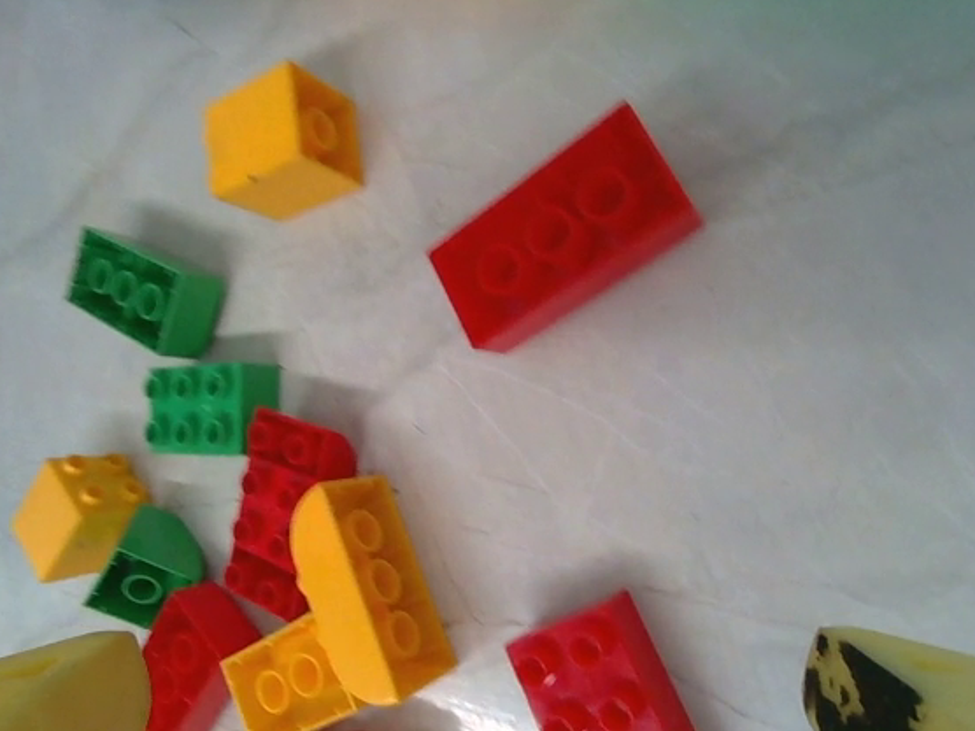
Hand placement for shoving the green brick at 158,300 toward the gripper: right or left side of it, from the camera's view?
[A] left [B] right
A
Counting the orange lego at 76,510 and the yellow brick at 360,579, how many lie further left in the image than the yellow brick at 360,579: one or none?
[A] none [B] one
B
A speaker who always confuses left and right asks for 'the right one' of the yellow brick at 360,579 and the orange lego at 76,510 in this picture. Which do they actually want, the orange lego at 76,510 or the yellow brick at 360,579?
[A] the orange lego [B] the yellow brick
A
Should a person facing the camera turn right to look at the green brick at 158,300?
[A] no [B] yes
B
